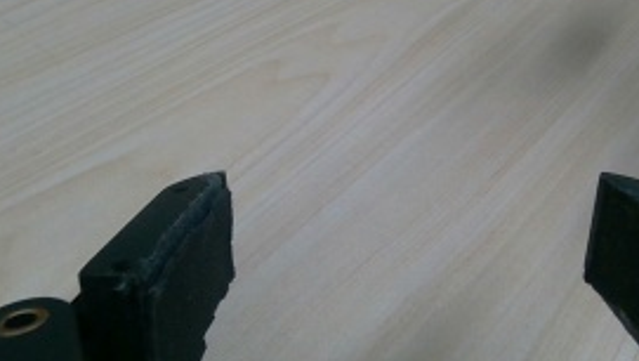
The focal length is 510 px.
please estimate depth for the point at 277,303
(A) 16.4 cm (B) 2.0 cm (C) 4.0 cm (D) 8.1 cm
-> A
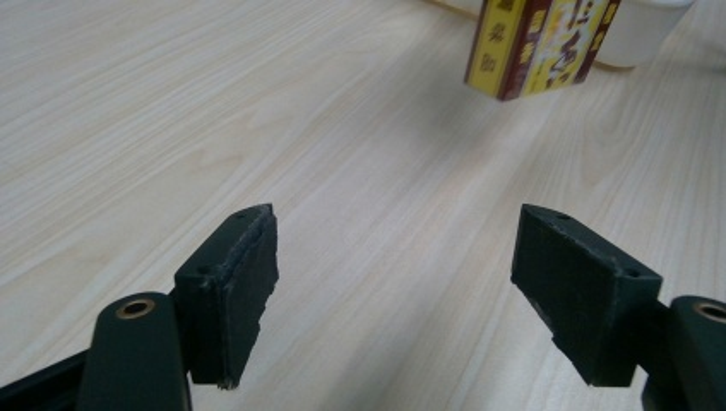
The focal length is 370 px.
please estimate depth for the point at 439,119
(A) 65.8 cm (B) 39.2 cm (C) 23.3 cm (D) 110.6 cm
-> C
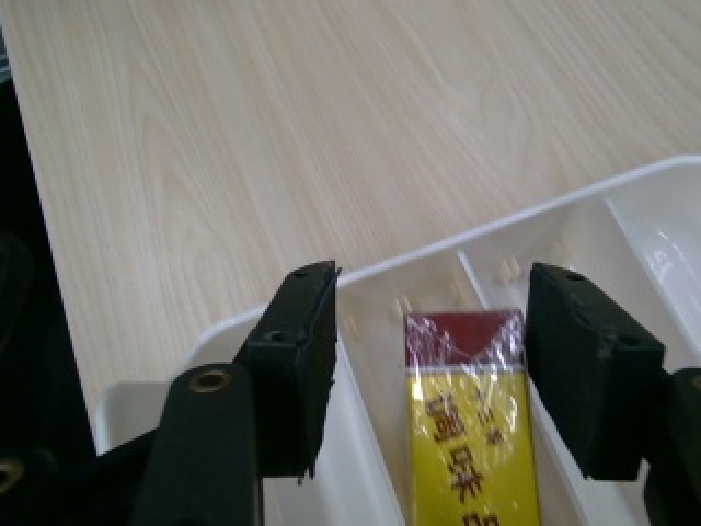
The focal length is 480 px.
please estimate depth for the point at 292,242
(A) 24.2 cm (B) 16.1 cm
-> A
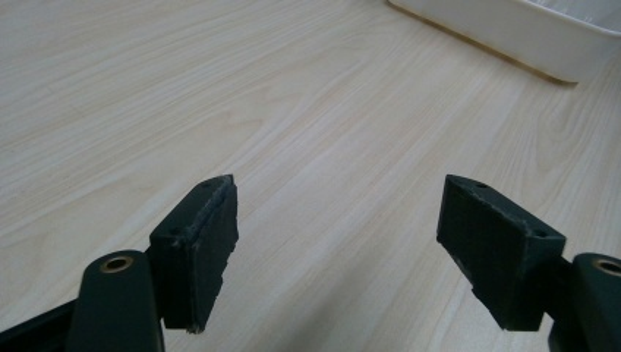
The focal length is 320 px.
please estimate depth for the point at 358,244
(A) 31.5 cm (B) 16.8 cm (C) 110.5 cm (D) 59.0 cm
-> B
